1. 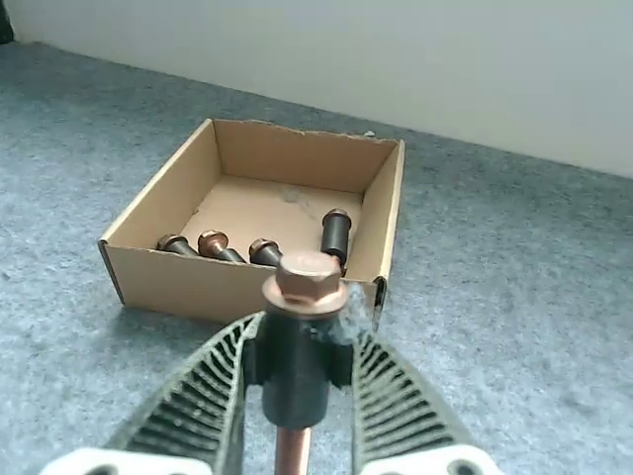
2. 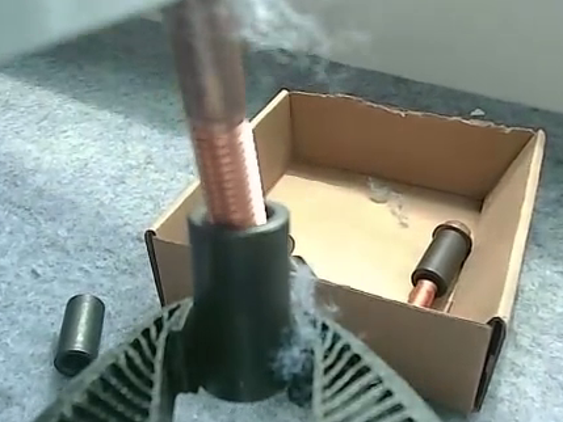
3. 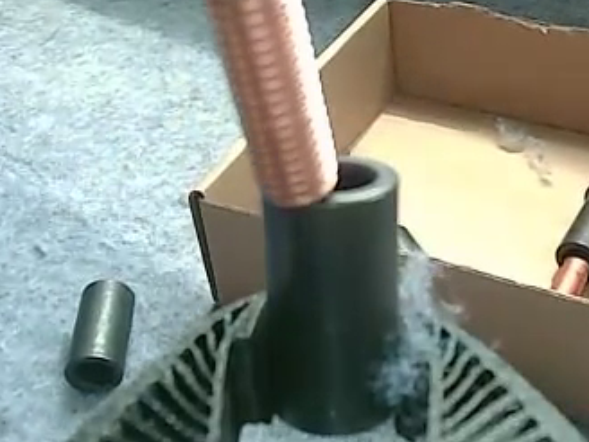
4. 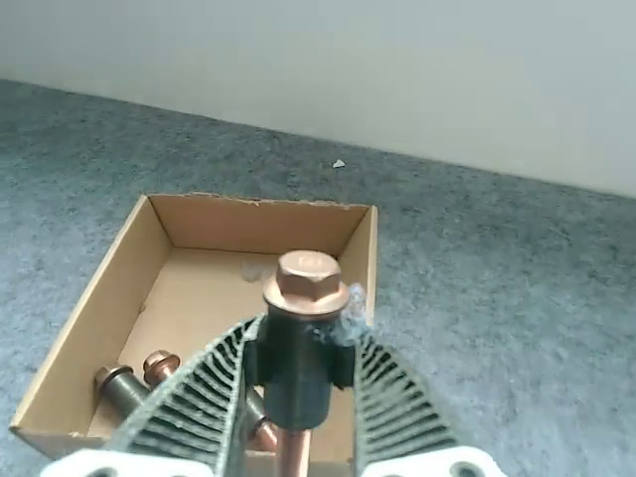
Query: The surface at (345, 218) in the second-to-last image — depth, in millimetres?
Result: 98 mm
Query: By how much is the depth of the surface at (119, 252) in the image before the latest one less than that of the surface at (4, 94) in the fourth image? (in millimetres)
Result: 183 mm
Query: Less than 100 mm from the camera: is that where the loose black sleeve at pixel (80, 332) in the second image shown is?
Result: No
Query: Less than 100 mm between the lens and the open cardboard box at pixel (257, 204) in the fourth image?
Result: No
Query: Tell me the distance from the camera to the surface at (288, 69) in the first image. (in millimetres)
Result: 485 mm
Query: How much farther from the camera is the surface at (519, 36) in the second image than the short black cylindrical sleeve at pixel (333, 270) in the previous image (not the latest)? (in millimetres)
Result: 330 mm
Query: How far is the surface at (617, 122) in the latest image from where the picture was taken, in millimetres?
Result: 326 mm
